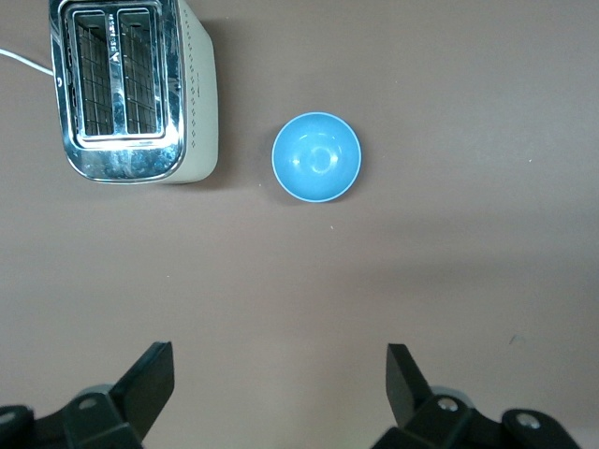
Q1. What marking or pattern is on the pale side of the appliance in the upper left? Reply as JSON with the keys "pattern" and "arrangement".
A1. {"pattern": "small marks", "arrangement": "in a line along the side near the metal top"}

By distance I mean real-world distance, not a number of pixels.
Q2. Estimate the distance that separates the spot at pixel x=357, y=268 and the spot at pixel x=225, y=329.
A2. Best guess: 25.6 cm.

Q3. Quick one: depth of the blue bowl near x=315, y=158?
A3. Roughly 58.9 cm.

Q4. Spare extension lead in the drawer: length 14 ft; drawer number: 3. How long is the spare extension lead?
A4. 14 ft

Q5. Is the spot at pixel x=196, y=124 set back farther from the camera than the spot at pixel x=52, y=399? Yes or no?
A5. No.

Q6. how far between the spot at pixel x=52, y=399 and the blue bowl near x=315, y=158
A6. Roughly 65.3 cm in a straight line.

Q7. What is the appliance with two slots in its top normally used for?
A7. It is a toaster, used for browning slices of bread.

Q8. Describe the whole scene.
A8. A toaster with a shiny metal top and a pale body sits near the upper left of a plain greyish-beige surface, with a small blue bowl to its right. Two black gripper fingers reach in from the bottom corners.

